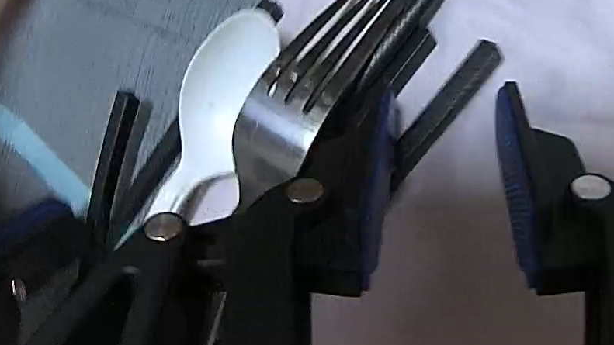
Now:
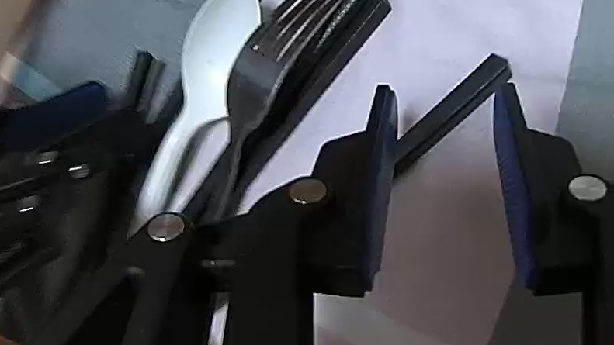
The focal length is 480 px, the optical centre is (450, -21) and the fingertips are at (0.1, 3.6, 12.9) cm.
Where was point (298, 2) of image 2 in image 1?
[321, 34]
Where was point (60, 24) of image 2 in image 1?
[26, 50]
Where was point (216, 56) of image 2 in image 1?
[220, 97]
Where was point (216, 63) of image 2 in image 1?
[221, 106]
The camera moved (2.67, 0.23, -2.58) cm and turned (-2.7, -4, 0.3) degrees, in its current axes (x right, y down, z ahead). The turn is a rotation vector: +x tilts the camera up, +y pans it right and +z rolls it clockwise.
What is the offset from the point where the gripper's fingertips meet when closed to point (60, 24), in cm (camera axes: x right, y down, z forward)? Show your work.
In image 1: (26, 50)
Lens distortion: too large to triangulate
Depth by eye ~ 20.9 cm
Right of the camera ~ -22.7 cm
Down from the camera ~ 2.6 cm
Offset = (right, down, depth) - fingertips = (-22.7, 2.6, 20.9) - (0.1, 3.6, 12.9) = (-22.8, -1.0, 8.0) cm
Between the fingers? no
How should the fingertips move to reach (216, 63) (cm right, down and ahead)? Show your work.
In image 1: (221, 106)
Lens distortion: large, but it mostly cancels out here
Corrected for the turn = (221, 106) rotated by (2.7, 4, -0.3) degrees = (264, 80)
Disparity in x = 264 - 216 = 48 px
Pixels from centre = 264 - 450 = -186 px
Depth = (focal length * move right - pixels from centre * move ahead) / disparity = (480 * 2.67 - (-186) * (-2.58)) / 48 = (1281.6 - 479.88) / 48 = 801.72 / 48 = 16.7 cm
Right of the camera ~ -9.0 cm
Down from the camera ~ 3.2 cm
Offset = (right, down, depth) - fingertips = (-9.0, 3.2, 16.7) - (0.1, 3.6, 12.9) = (-9.1, -0.4, 3.8) cm
Between the fingers? no
